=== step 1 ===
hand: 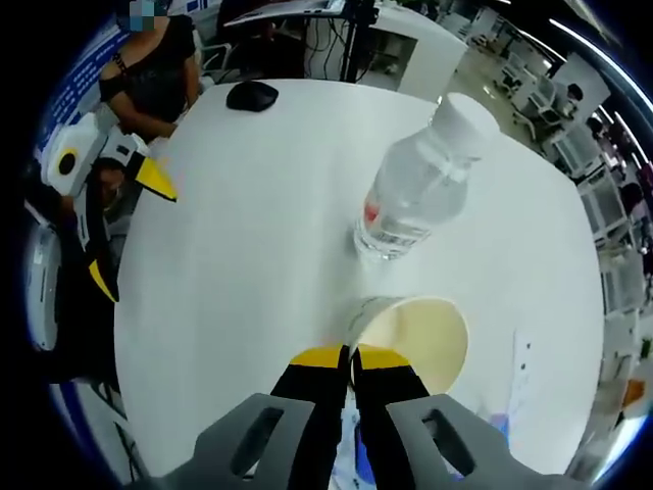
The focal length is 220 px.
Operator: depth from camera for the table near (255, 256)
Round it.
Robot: Approximately 22 centimetres
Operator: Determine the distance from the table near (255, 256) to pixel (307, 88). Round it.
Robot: Approximately 32 centimetres
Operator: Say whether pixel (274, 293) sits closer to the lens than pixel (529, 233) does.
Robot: Yes
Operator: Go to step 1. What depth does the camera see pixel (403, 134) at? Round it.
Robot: Approximately 31 centimetres
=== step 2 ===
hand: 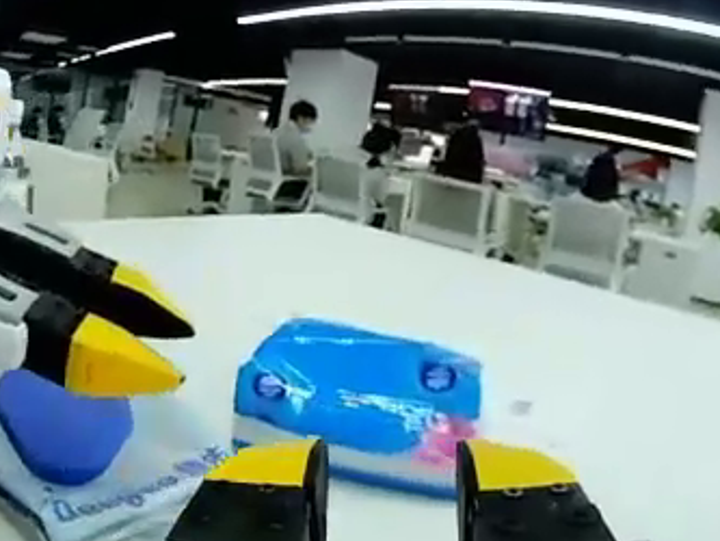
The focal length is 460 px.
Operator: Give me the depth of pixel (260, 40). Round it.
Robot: Approximately 470 centimetres
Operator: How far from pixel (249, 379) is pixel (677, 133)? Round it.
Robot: Approximately 548 centimetres
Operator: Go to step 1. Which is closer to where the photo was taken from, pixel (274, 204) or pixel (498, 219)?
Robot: Pixel (274, 204)
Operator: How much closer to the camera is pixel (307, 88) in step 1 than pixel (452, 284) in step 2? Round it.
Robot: 37 centimetres
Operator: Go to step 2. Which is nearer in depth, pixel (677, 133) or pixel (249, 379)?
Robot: Pixel (249, 379)
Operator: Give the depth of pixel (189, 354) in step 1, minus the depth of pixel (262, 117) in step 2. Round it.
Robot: -470 centimetres
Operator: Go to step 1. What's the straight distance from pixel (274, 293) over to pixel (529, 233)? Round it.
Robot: Approximately 44 centimetres
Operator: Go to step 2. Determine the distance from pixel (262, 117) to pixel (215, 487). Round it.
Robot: Approximately 519 centimetres
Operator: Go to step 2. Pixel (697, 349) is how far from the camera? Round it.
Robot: Approximately 51 centimetres
